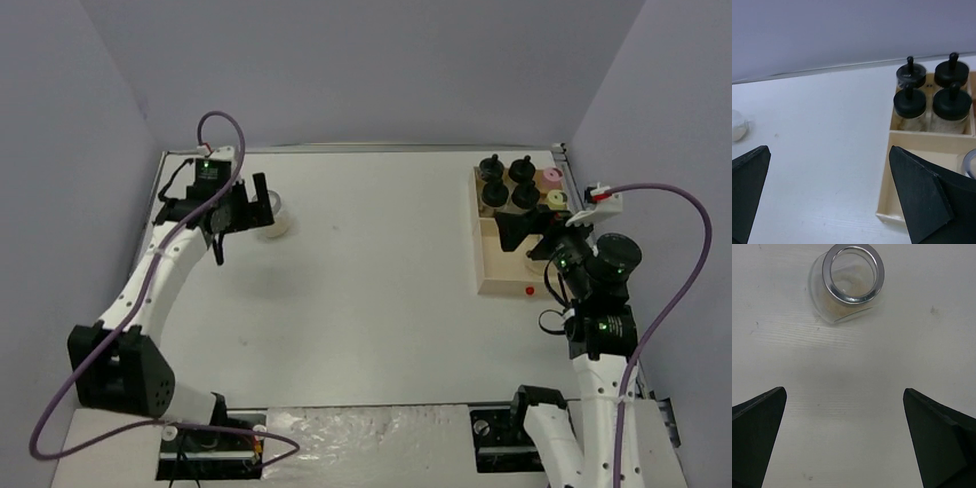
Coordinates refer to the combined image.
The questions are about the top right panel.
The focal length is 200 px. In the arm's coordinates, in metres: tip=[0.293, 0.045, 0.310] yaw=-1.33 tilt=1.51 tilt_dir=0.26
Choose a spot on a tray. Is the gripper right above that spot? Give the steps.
Tray: pixel (921, 140)
Going straight down, the gripper lands at: (877, 219)
Error right in the image ≈ 0.107 m
Error up in the image ≈ 0.141 m
Image right, in the arm's axes = (cos(yaw), sin(yaw)) = (cos(-1.33), sin(-1.33)) = (0.238, -0.971)
Image up, in the arm's axes = (-sin(yaw), cos(yaw)) = (0.971, 0.238)
Move = error right × image right + error up × image up = 0.107 × (0.238, -0.971) + 0.141 × (0.971, 0.238) = (0.162, -0.070) m
Target = tip + move = (0.293, 0.045) + (0.162, -0.070) = (0.455, -0.025) m
Length of the move = √(0.162² + (-0.070)²) = 0.176 m
Lined up (within 0.02 m)? 0.176 ≥ 0.02, so no
